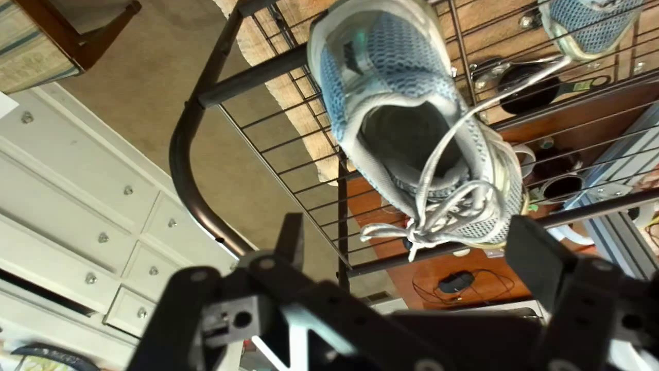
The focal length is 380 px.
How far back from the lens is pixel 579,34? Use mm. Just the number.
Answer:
388
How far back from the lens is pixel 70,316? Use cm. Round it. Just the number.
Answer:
127
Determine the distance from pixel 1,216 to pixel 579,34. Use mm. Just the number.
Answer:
1536
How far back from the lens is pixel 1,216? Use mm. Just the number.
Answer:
1184
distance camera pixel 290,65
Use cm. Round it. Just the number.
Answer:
27
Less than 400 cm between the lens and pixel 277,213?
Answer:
Yes.
